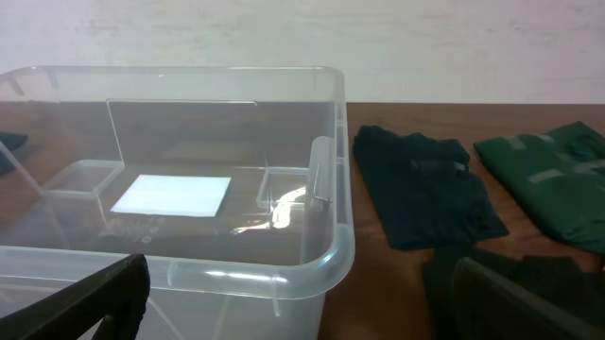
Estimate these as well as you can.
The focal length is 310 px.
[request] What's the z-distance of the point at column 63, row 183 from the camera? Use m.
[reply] 0.377 m from the camera.
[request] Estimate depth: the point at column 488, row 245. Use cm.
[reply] Roughly 29.7 cm.
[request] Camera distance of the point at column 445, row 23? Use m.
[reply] About 0.503 m.
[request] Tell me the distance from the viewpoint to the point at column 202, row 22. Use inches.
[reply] 20.0 in from the camera.
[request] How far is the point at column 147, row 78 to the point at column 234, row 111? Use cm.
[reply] The distance is about 10.5 cm.
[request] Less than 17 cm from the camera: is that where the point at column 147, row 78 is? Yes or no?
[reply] No
